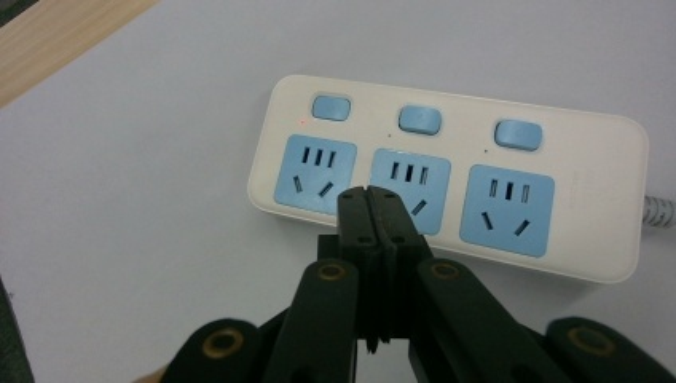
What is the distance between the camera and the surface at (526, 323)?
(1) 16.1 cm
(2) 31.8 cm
(1)
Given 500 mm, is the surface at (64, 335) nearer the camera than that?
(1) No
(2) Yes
(2)
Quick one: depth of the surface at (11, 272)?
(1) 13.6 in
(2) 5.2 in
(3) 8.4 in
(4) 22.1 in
(3)
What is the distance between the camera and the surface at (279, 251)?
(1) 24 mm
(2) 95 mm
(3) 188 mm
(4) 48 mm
(3)
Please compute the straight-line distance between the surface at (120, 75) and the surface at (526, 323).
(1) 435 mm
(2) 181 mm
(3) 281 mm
(3)
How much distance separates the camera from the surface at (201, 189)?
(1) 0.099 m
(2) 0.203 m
(2)
